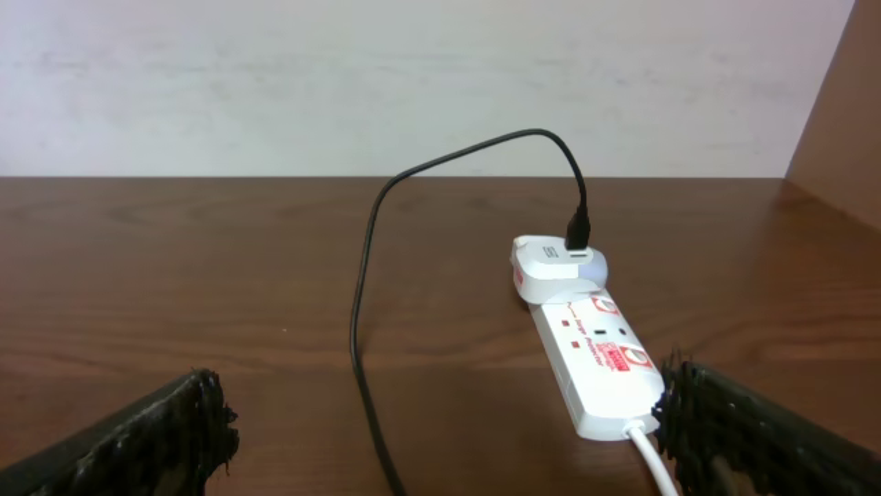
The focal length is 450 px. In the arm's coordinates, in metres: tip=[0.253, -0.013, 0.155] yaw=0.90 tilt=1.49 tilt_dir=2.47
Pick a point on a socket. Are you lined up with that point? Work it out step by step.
Socket: at (592, 350)
Spot straight below the gripper: below the image
Error right in the image: about 0.107 m
Error up in the image: about 0.168 m
Image right, in the arm's axes = (cos(yaw), sin(yaw)) = (cos(0.90), sin(0.90)) = (0.622, 0.783)
Image up, in the arm's axes = (-sin(yaw), cos(yaw)) = (-0.783, 0.622)
Move = error right * image right + error up * image up = 0.107 * (0.622, 0.783) + 0.168 * (-0.783, 0.622) = (-0.065, 0.188) m
New position = tip + move = (0.253, -0.013) + (-0.065, 0.188) = (0.188, 0.175) m
Length of the move = sqrt((-0.065)^2 + 0.188^2) = 0.199 m
Lined up (within 0.02 m)? 0.199 >= 0.02, so no
